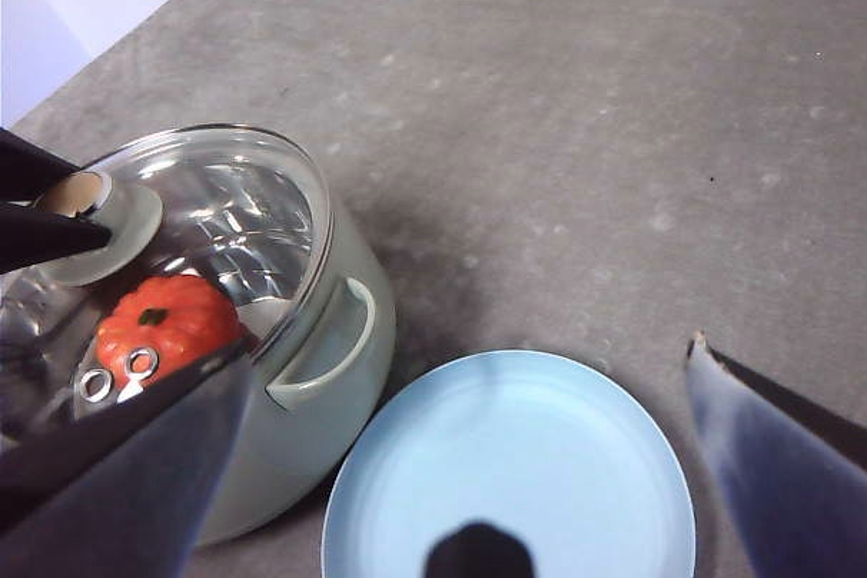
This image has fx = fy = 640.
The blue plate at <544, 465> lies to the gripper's right.
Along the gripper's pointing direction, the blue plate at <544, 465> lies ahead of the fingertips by 189 millimetres.
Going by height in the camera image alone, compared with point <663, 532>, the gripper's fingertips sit higher.
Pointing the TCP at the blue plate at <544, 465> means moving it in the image down.
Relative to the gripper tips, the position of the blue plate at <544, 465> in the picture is lower.
